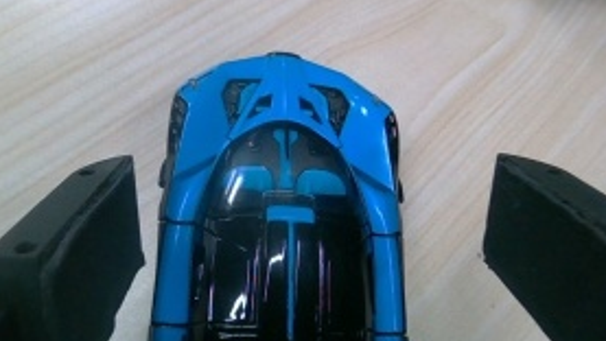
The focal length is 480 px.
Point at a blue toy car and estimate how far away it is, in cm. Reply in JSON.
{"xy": [278, 335], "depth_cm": 10.5}
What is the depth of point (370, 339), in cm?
11.1
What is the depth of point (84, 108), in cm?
15.9
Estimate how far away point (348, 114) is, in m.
0.139
